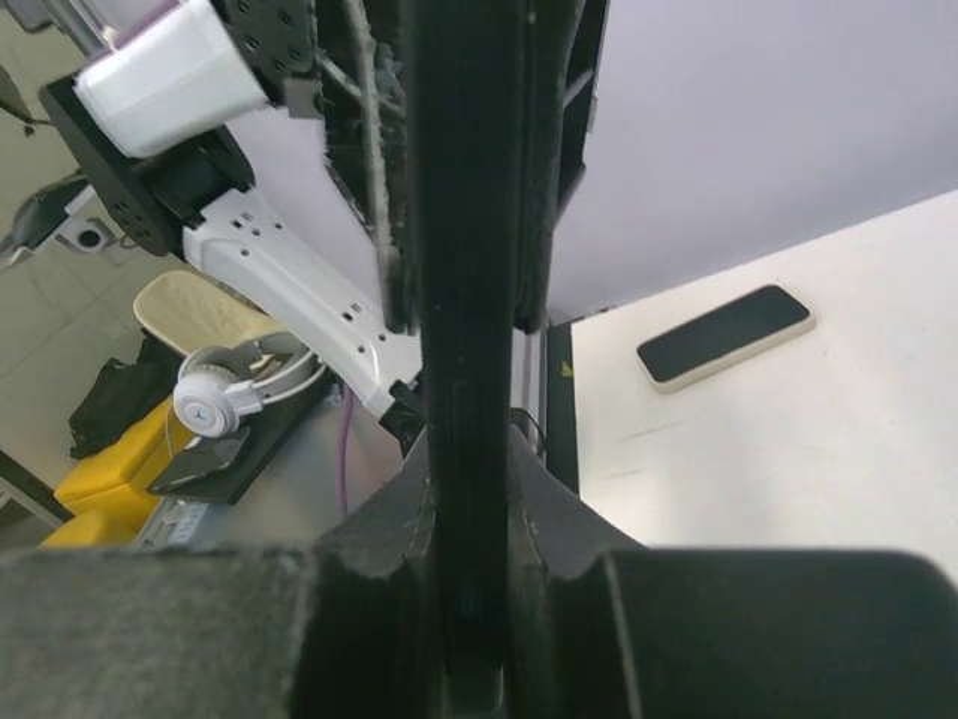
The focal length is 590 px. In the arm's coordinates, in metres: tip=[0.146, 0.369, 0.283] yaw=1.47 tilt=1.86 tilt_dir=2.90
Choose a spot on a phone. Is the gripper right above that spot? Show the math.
Phone: at (725, 337)
Where the gripper would land: below the picture
Gap right in the picture ≈ 0.124 m
Gap up in the picture ≈ 0.346 m
Picture right, in the arm's axes = (cos(yaw), sin(yaw)) = (cos(1.47), sin(1.47)) = (0.101, 0.995)
Picture up, in the arm's axes = (-sin(yaw), cos(yaw)) = (-0.995, 0.101)
Move = gap right × picture right + gap up × picture up = 0.124 × (0.101, 0.995) + 0.346 × (-0.995, 0.101) = (-0.332, 0.158) m
Goal = tip + move = (0.146, 0.369) + (-0.332, 0.158) = (-0.186, 0.527) m
Distance to move = √((-0.332)² + 0.158²) = 0.368 m
Lined up (within 0.02 m)? 0.368 ≥ 0.02, so no
